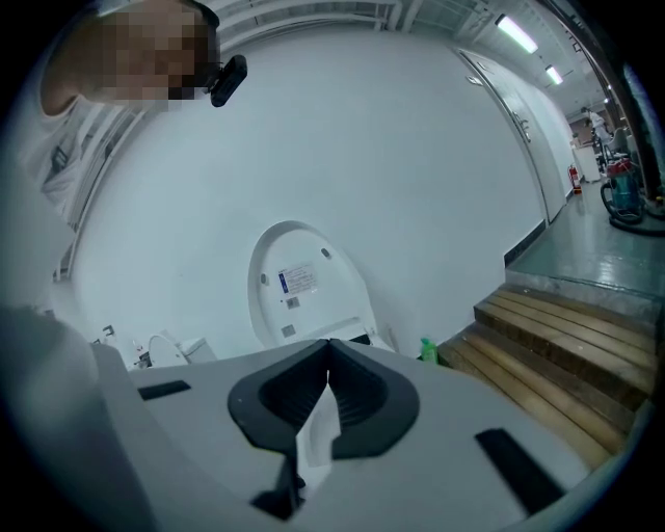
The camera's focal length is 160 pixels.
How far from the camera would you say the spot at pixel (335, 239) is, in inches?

27.0 inches from the camera.

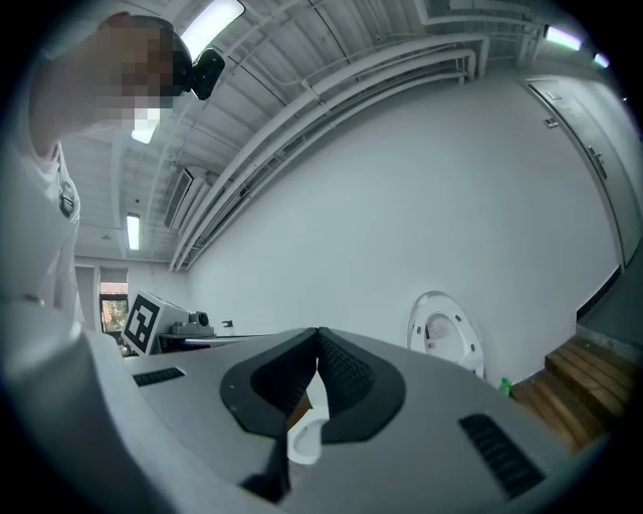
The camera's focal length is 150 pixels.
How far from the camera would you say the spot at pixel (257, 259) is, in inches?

66.5 inches from the camera.

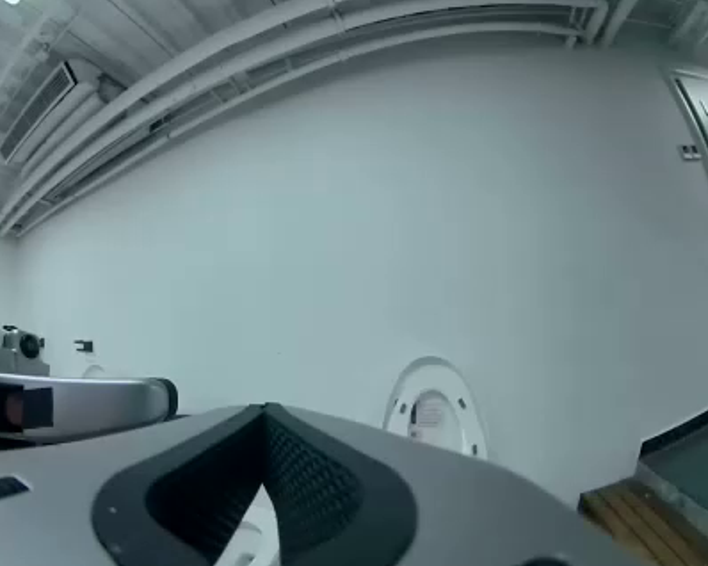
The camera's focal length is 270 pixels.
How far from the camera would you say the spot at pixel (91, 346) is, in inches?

58.5 inches from the camera.

